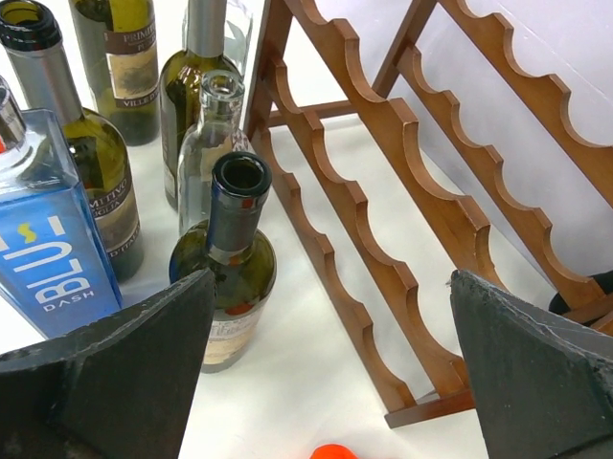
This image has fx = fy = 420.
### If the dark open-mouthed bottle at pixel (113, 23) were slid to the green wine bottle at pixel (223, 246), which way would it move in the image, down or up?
Down.

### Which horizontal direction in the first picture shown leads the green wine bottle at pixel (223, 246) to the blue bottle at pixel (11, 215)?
Left.

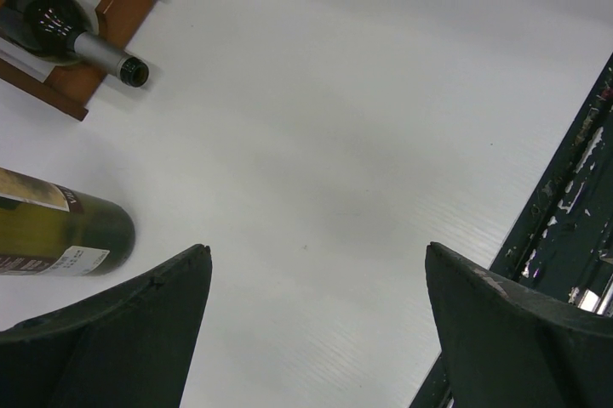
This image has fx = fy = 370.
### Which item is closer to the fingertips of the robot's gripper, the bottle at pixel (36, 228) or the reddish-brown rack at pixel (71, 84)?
The bottle.

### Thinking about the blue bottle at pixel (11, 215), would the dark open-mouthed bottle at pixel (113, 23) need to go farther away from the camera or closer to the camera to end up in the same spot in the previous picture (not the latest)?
Closer.

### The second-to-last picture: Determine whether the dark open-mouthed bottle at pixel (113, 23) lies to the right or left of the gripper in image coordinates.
Left.

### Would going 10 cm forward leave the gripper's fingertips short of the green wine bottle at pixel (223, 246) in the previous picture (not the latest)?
No.

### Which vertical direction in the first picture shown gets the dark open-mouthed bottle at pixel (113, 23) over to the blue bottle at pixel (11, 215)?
Down.

